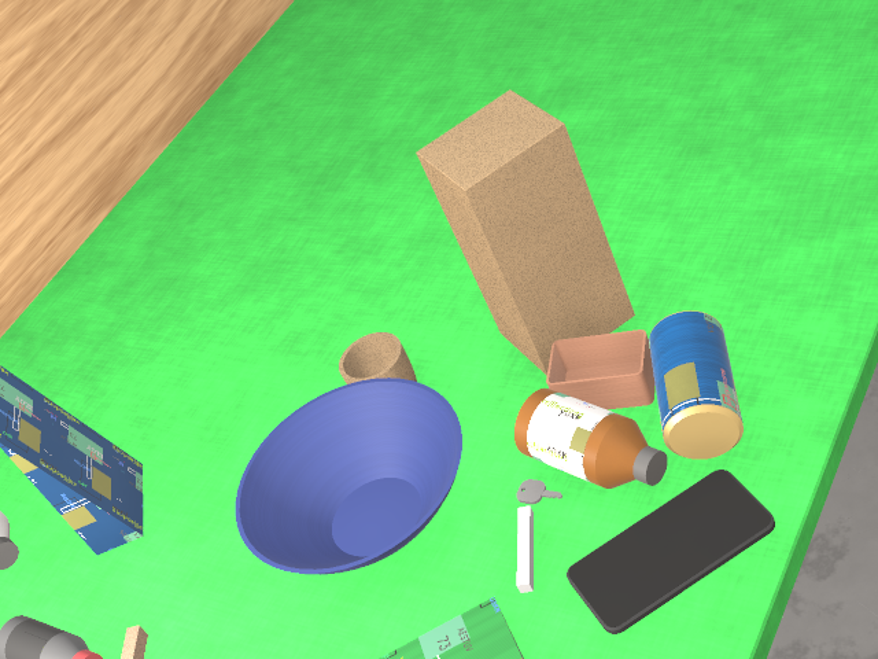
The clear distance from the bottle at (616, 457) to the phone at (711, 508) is 1.7 centimetres.
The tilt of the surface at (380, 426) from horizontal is 47°.
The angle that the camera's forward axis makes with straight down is 51°.
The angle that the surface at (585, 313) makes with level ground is 90°.
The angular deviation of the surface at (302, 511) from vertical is 45°.
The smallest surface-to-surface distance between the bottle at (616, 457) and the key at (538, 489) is 1.6 centimetres.
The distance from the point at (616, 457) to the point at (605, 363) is 16.1 centimetres.
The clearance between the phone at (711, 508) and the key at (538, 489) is 7.1 centimetres.
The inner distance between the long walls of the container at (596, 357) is 5.1 centimetres.
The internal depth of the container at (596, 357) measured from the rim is 3.8 centimetres.
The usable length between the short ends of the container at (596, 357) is 8.4 centimetres.
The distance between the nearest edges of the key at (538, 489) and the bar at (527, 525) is 1.0 centimetres.
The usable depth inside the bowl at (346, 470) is 6.8 centimetres.
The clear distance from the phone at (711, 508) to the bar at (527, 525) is 3.0 centimetres.
